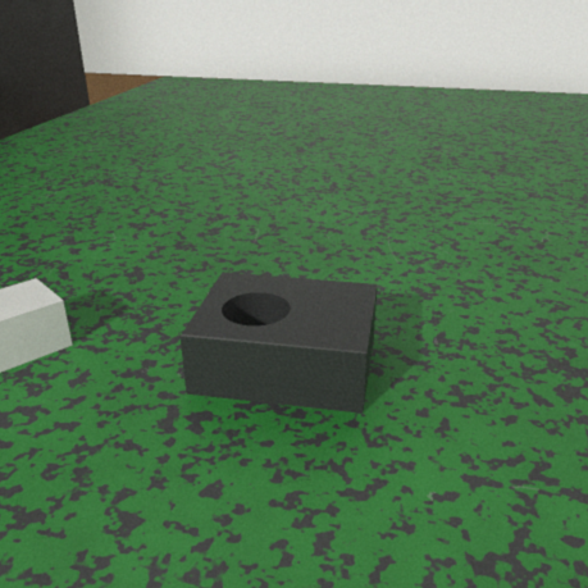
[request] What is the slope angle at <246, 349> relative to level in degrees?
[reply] 89
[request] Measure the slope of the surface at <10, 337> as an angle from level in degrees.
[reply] 90
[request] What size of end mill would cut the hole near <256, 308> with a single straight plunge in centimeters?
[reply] 2.9
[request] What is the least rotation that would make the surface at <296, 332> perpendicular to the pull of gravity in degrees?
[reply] 0
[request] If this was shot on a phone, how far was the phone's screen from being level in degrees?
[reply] 62
